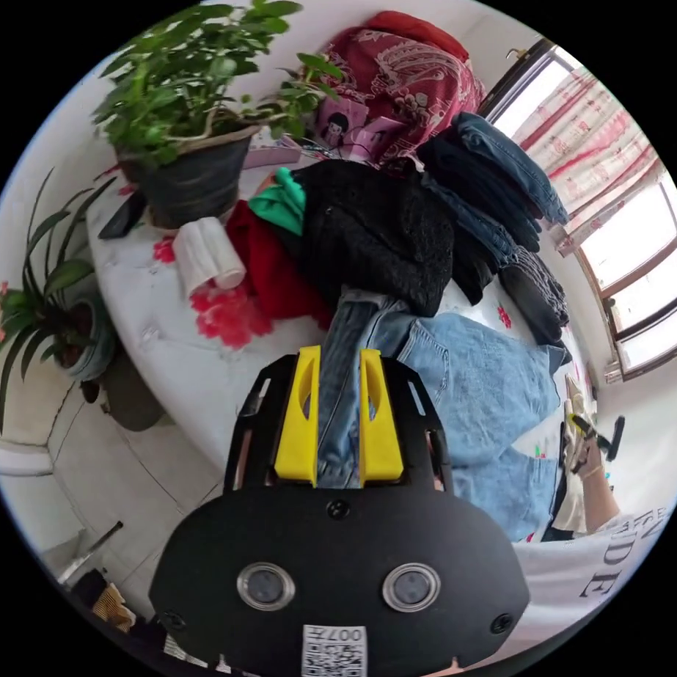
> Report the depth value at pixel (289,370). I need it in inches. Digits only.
3.9
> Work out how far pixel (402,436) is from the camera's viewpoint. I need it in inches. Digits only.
2.8
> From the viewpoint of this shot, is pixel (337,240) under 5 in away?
no
